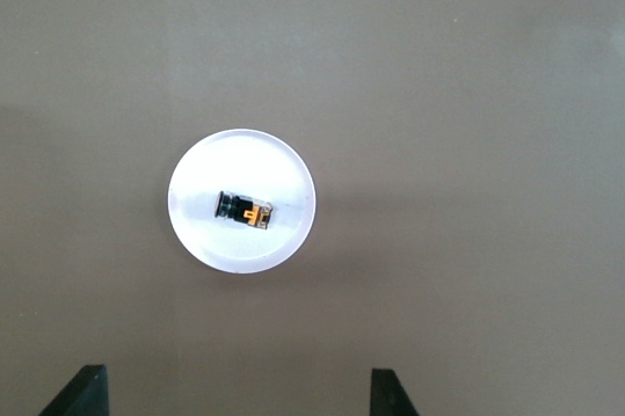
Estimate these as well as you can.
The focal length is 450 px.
Q1. camera to the plate at 248,165 distance pls
Roughly is fine.
A1. 23 in

Q2. up or down in the picture so the gripper points at the plate at 248,165
A2. Up

